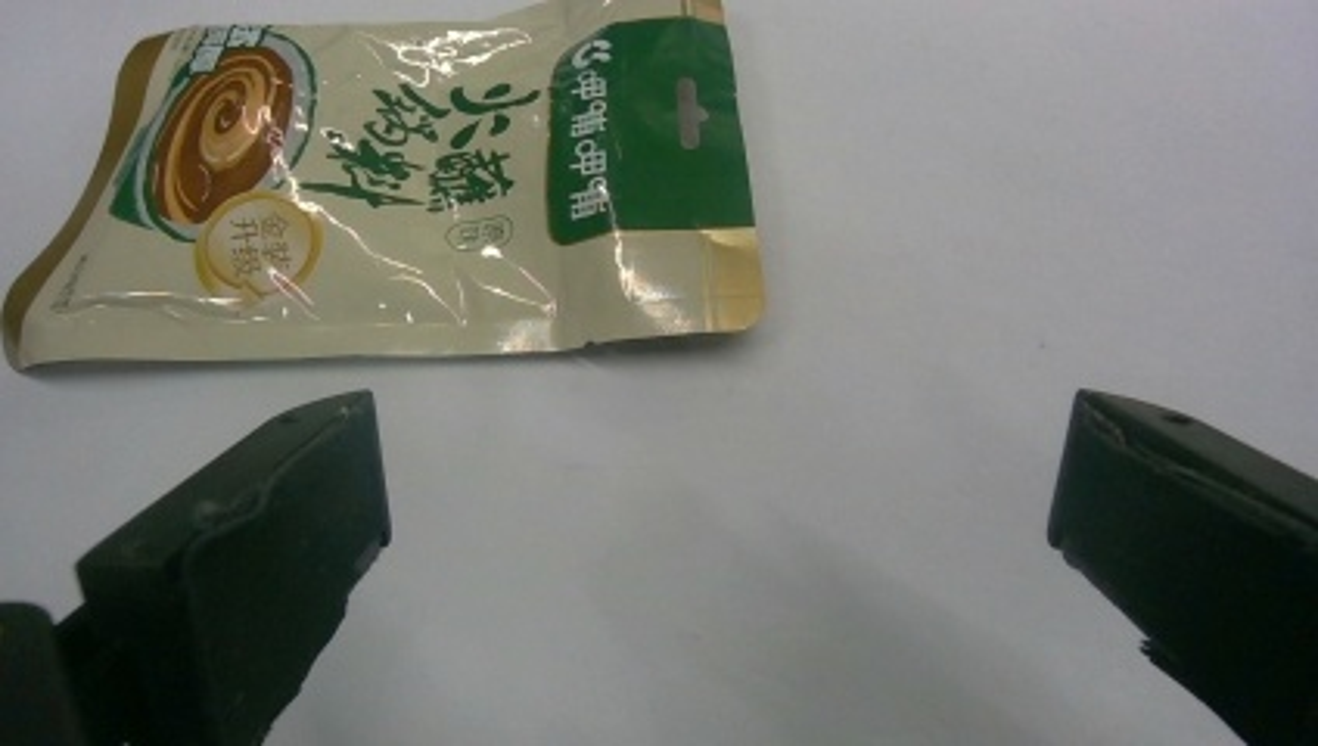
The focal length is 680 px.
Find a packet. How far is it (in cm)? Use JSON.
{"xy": [424, 188], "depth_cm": 17.4}
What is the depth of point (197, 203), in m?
0.166
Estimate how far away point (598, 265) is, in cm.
15.5
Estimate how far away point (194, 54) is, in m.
0.189
